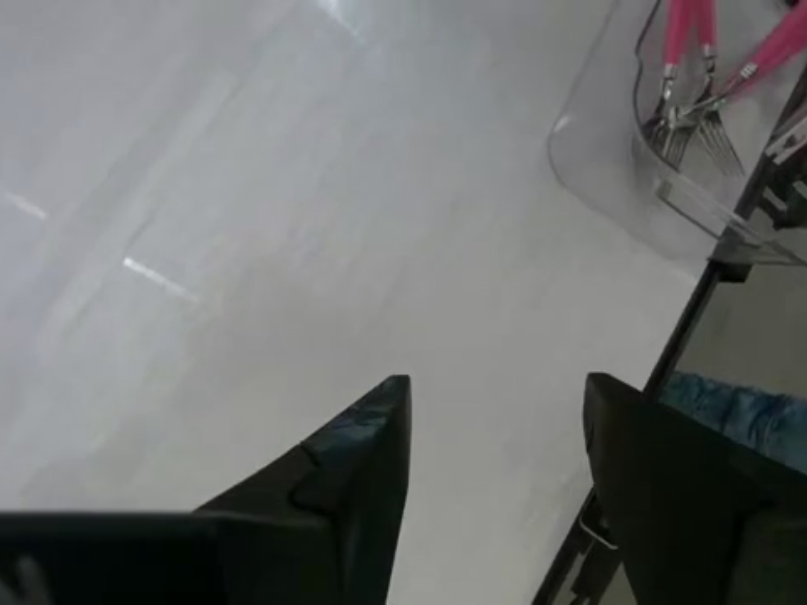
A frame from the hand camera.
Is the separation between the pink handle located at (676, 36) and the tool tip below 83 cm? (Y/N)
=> Y
